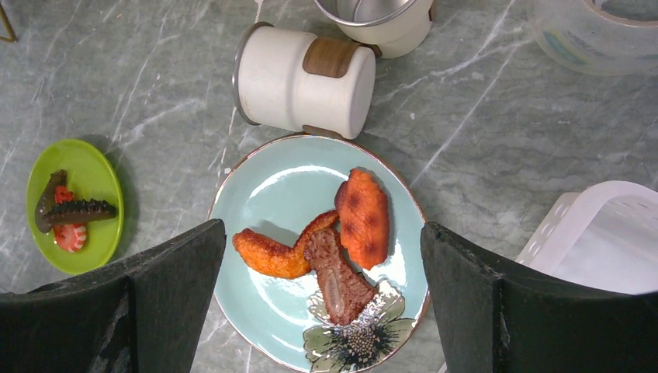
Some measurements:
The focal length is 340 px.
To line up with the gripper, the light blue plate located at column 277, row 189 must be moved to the right in this image.
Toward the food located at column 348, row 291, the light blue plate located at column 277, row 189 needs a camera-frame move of 6.1 centimeters to the right, 8.0 centimeters down and 2.8 centimeters back.
